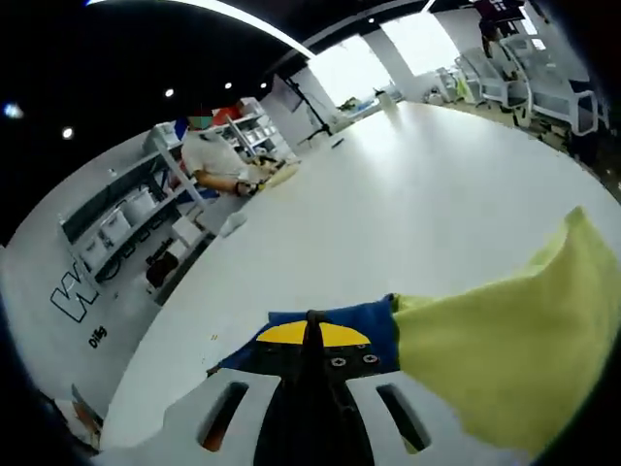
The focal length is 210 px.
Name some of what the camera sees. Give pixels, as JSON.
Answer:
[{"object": "wall", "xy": [57, 282]}]

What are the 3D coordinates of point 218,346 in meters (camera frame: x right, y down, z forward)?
(-0.144, 0.169, 0.250)

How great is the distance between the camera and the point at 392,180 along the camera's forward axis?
1.142 ft

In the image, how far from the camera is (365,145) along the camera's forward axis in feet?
2.240

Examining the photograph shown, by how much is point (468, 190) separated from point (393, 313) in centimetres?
18.6

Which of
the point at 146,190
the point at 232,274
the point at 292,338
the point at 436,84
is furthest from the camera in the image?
the point at 436,84

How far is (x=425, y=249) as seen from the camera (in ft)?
0.619

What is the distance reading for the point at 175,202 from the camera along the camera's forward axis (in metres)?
2.344

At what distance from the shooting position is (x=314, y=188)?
0.588 m

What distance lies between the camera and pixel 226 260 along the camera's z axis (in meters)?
0.549

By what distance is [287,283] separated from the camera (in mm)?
286

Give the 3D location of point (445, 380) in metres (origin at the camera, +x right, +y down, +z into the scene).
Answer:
(0.084, 0.094, 0.086)

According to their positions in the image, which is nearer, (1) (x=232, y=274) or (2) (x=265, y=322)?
(2) (x=265, y=322)

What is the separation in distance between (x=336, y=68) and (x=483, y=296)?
19.660 feet

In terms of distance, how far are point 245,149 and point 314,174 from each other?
2.840 m

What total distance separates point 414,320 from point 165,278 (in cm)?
199.0

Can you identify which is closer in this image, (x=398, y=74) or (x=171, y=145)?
(x=171, y=145)

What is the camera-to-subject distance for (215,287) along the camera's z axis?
436 millimetres
